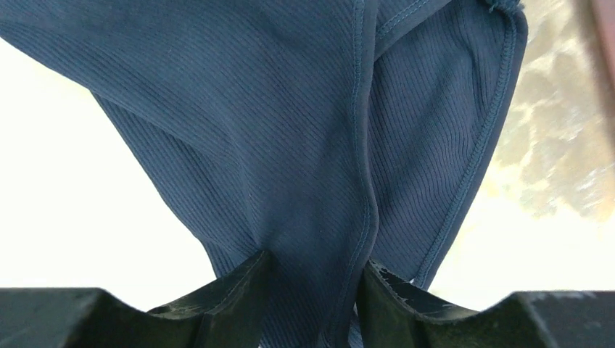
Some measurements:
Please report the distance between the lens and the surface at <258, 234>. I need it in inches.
5.2 inches
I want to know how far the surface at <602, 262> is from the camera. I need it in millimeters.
153 millimeters
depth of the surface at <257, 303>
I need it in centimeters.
10.9 centimeters
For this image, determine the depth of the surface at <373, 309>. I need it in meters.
0.093 meters
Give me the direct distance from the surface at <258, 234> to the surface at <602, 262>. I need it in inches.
6.6 inches
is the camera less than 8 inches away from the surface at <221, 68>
yes
